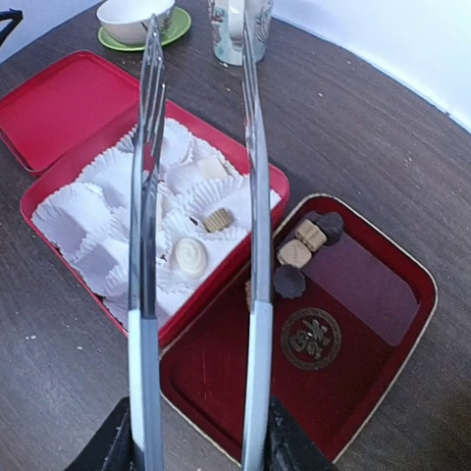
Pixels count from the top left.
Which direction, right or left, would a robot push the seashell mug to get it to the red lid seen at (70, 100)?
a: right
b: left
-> b: left
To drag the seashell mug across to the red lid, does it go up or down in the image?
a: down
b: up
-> a: down
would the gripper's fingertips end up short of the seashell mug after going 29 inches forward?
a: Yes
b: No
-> b: No
